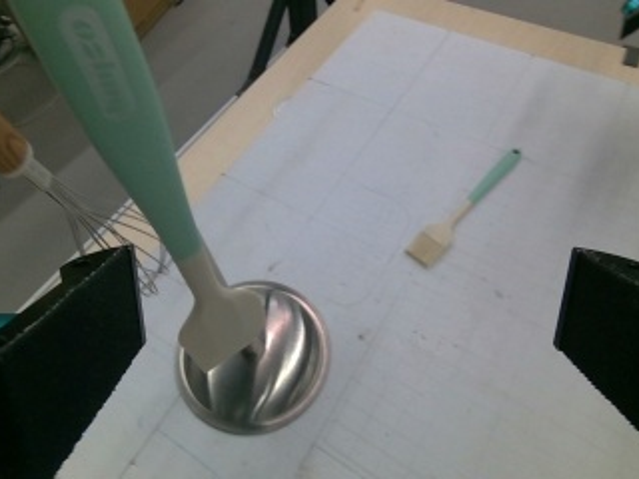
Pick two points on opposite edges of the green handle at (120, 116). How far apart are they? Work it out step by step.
Actual size ~ 2.9 cm
Opposite edges: (89, 135), (158, 95)
Size in the image = sqrt((158 - 89)**2 + (135 - 95)**2) = 80 px
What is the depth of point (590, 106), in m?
0.56
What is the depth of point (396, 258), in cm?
46.0
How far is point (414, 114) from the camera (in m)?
0.57
